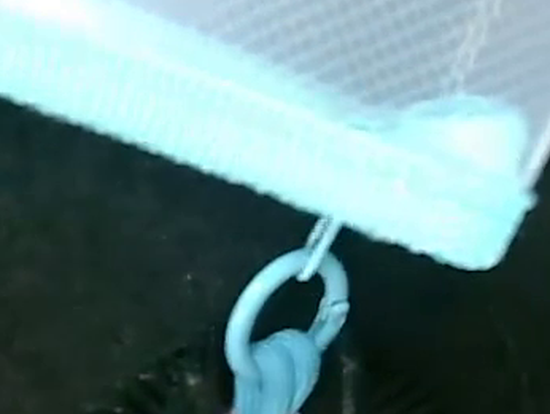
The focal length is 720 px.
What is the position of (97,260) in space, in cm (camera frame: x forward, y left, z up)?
(11.4, 2.8, -0.8)

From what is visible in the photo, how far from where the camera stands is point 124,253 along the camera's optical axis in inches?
4.49

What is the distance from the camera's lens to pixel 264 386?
0.362ft

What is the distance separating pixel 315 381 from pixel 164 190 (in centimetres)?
3.9

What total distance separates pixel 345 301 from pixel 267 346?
14 mm

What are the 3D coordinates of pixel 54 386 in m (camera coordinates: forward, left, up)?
(0.123, 0.038, -0.031)

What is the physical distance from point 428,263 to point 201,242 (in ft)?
0.119

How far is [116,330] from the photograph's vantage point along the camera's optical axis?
119 mm

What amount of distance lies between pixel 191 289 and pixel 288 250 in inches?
0.67

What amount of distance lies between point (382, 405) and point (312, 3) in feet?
0.194

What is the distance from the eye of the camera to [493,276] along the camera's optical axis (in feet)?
0.375

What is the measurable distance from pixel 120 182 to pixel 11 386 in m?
0.043

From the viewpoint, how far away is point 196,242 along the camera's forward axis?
113mm

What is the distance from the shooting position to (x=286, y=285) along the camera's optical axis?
0.116 m

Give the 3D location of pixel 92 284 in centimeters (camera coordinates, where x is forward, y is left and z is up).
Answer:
(11.6, 2.9, -1.2)

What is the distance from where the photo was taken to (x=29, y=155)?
10.9cm

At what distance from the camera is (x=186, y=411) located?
10.9 cm

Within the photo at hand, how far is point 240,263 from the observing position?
114 mm
